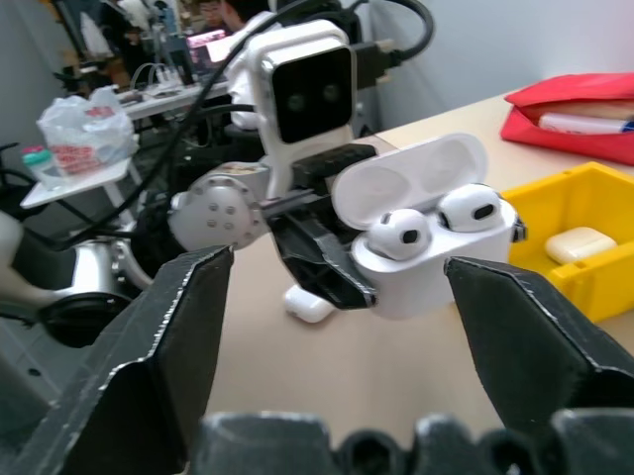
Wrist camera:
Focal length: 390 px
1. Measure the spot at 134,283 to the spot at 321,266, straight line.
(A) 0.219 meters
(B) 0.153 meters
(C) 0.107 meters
A
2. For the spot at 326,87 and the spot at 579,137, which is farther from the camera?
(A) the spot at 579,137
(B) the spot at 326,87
A
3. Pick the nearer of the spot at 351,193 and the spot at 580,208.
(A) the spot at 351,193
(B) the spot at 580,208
A
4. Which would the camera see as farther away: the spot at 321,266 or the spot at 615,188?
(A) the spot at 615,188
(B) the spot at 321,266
A
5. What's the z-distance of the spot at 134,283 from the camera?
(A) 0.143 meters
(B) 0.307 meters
B
